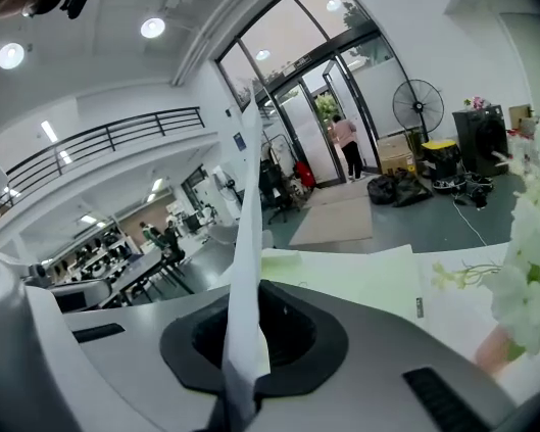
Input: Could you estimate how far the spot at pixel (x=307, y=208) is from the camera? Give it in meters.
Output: 2.825 m
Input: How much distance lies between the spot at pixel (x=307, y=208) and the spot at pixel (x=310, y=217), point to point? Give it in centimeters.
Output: 37.9 cm
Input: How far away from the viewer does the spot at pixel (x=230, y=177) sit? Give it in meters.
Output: 4.193 m
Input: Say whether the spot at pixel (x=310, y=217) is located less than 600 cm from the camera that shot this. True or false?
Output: true
